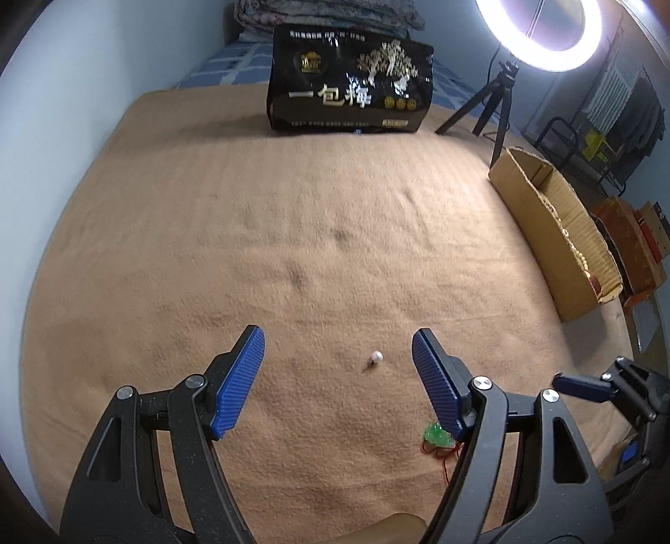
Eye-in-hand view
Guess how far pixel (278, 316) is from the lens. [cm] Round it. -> From where the picture was taken, pixel (278, 316) is about 19 centimeters away.
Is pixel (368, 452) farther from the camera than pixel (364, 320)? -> No.
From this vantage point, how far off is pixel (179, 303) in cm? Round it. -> From the viewpoint of this photo, pixel (179, 303) is 18 centimeters away.
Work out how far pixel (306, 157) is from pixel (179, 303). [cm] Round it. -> Taking depth into account, pixel (306, 157) and pixel (179, 303) are 21 centimeters apart.
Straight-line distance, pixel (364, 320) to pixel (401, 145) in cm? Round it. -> The distance from pixel (364, 320) to pixel (401, 145) is 27 centimeters.
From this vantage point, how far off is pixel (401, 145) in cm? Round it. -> Along the camera's viewing axis, pixel (401, 145) is 34 centimeters out.
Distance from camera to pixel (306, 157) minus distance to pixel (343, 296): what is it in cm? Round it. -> Pixel (306, 157) sits deeper in the scene than pixel (343, 296), by 8 centimeters.
